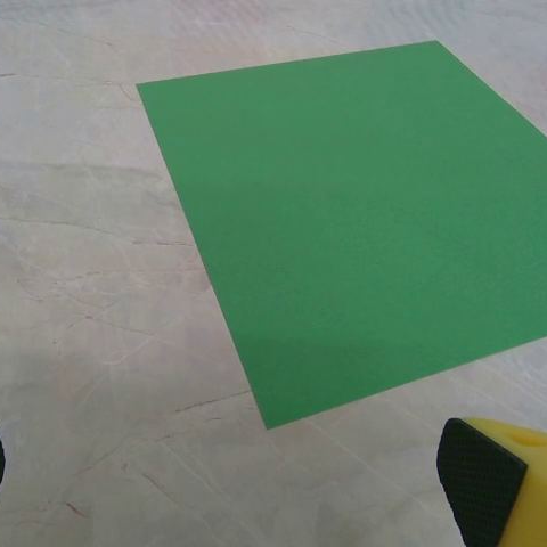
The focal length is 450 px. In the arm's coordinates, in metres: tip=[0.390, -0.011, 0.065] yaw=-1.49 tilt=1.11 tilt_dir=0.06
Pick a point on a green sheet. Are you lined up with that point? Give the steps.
Green sheet: pixel (386, 221)
Where the gripper would land if lowered vertically: (209, 493)
Offset right in the picture ≈ 0.076 m
Offset up in the picture ≈ 0.106 m
Picture right, in the arm's axes = (cos(yaw), sin(yaw)) = (cos(-1.49), sin(-1.49)) = (0.081, -0.997)
Picture up, in the arm's axes = (-sin(yaw), cos(yaw)) = (0.997, 0.081)
Move = offset right × picture right + offset up × picture up = 0.076 × (0.081, -0.997) + 0.106 × (0.997, 0.081) = (0.112, -0.067) m
New position = tip + move = (0.390, -0.011) + (0.112, -0.067) = (0.502, -0.078) m
Distance to move = √(0.112² + (-0.067)²) = 0.131 m
Lined up (within 0.02 m)? 0.131 ≥ 0.02, so no
